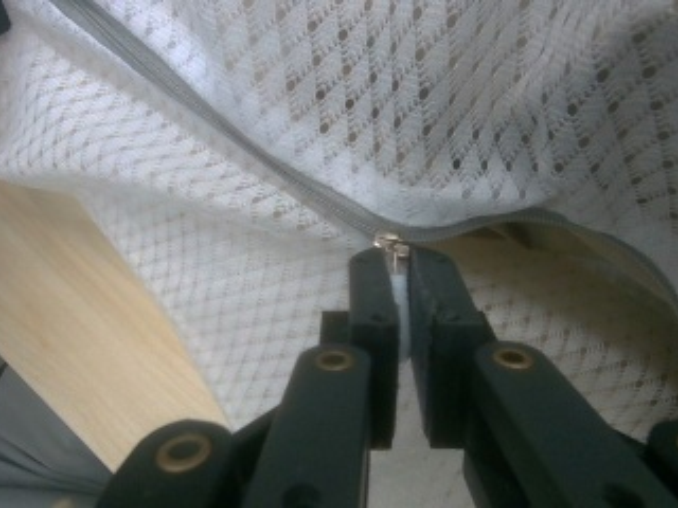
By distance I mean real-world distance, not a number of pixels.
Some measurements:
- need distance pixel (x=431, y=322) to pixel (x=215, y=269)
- 0.10m
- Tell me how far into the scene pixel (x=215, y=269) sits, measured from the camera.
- 0.16m
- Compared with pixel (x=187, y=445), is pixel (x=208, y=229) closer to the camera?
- no
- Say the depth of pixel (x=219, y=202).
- 0.13m
